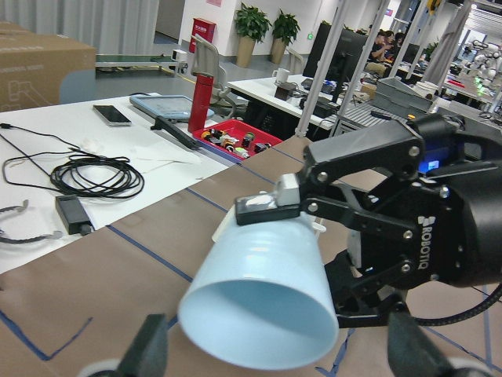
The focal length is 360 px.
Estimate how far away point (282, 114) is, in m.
2.14
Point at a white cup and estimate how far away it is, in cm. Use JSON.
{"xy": [256, 309], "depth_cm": 23.3}
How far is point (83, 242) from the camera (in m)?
0.64
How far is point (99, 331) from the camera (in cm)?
50.9
